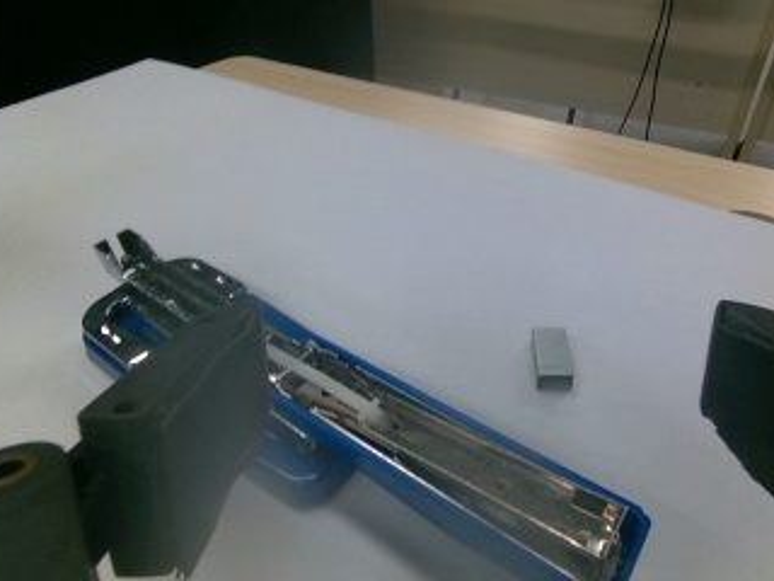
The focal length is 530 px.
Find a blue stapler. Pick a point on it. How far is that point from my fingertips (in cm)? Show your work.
Where the fingertips would meet: at (478, 320), depth: about 11.2 cm
Blue stapler: at (354, 420), depth: about 14.3 cm
Ahead = object depth - fingertip depth = 14.3 - 11.2 = 3.1 cm
Right of the fingertips: about -3.1 cm
Down from the fingertips: about 2.9 cm
Straight-line distance = sqrt(ahead^2 + right^2 + down^2) = sqrt(3.1^2 + (-3.1)^2 + 2.9^2) = 5.3 cm
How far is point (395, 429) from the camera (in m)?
0.139
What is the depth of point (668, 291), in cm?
22.2
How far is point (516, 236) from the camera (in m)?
0.259
